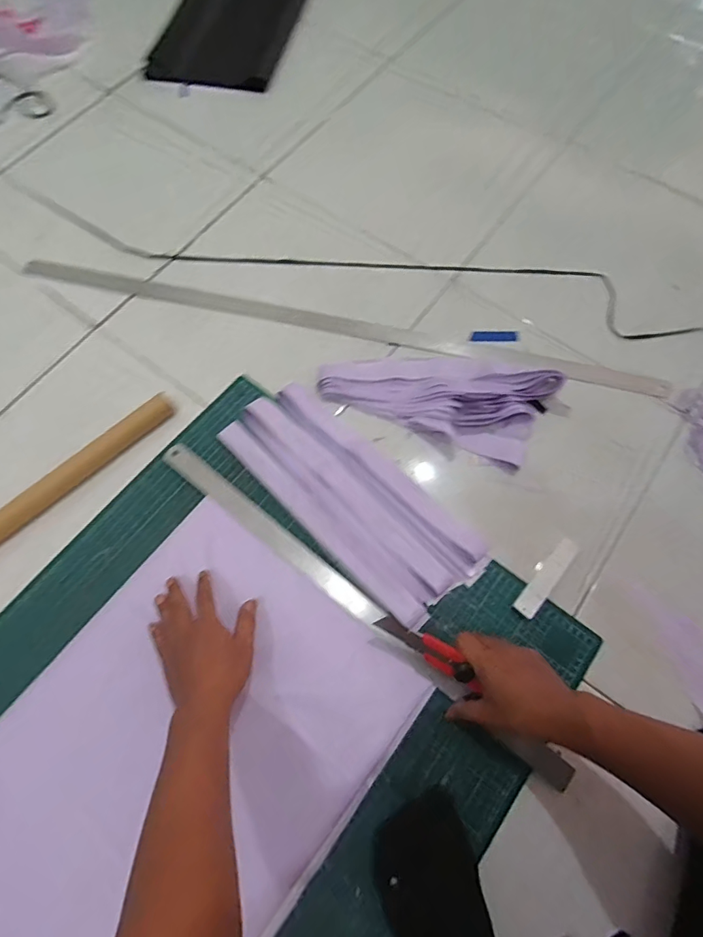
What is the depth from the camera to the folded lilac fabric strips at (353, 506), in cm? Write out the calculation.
Edge pixels: (247, 404), (453, 588)
Actual size parallel to the image plane ≈ 36.7 cm
Size in pixels = √((453 − 247)² + (588 − 404)²) = 276 px
Focal length ≈ 470 px
Distance from the camera = focal length × actual size / size in pixels = 470 × 36.7 / 276 = 62.5 cm
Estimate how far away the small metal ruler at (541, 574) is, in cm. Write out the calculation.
Edge pixels: (570, 539), (520, 613)
Actual size parallel to the image plane ≈ 11.4 cm
Size in pixels = √((570 − 520)² + (613 − 539)²) = 89 px
Distance from the camera = focal length × actual size / size in pixels = 470 × 11.4 / 89 = 60.2 cm
